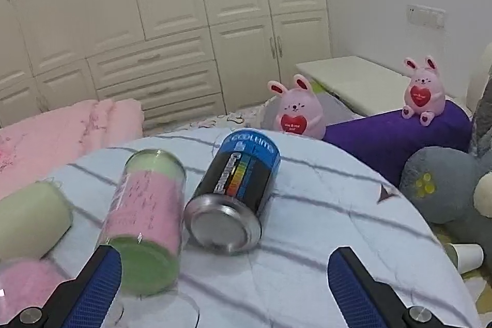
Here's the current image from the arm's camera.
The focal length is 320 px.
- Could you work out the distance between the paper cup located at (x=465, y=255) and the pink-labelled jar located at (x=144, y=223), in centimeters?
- 59.2 cm
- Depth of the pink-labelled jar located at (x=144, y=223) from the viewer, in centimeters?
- 22.3 cm
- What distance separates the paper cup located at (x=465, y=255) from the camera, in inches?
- 18.4 in
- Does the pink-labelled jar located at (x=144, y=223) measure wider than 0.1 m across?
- no
